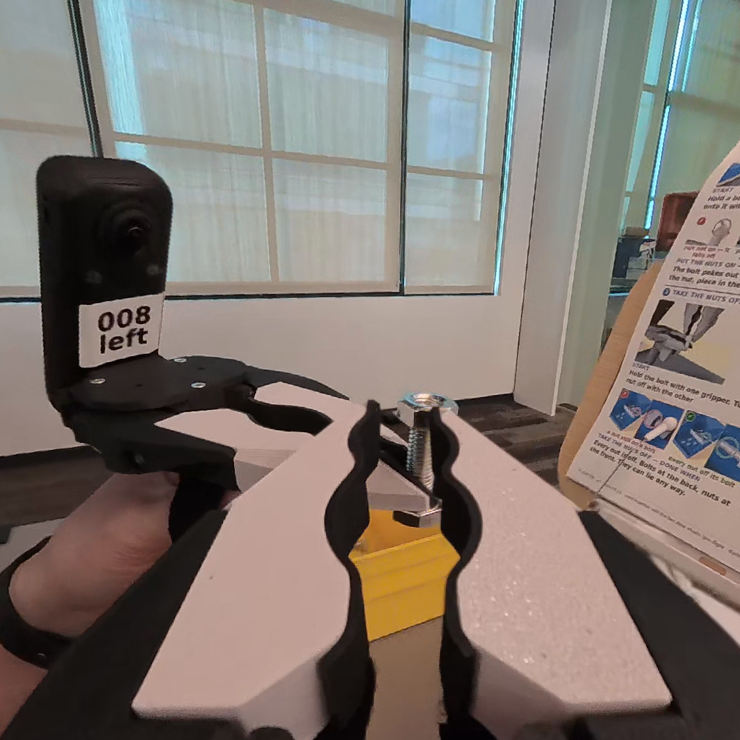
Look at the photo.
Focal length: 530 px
Prompt: Estimate the distance between the camera and the point at (266, 406).
A: 5 centimetres B: 22 centimetres C: 11 centimetres
Response: B: 22 centimetres

Prompt: If you stretched a string from the point at (432, 601) straight to the point at (225, 729), how long would it be?
A: 97 centimetres B: 45 centimetres
Response: B: 45 centimetres

Prompt: How far from the camera would you say the point at (432, 601) is?
A: 28 centimetres B: 17 centimetres C: 47 centimetres
Response: C: 47 centimetres

